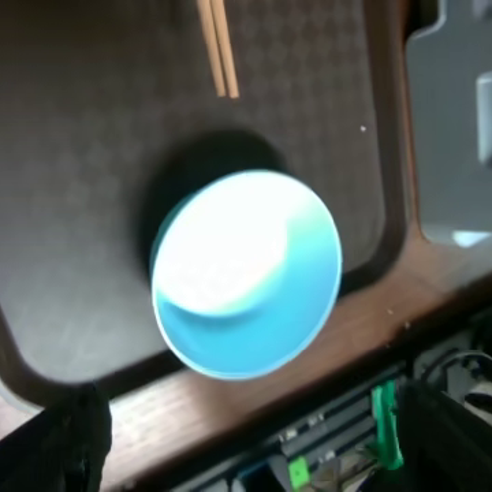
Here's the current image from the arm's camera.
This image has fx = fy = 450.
On the screen, to get to the light-blue cup, which vertical direction does the black tray seen at [44, 94] need to take?
down
Which way across the photo must the black tray seen at [44, 94] be dragged so that it reaches the light-blue cup? Answer right or left.
right
Would a 0.1 meters forward shift leave the gripper's fingertips beyond the black tray seen at [44, 94]? Return a boolean.
false
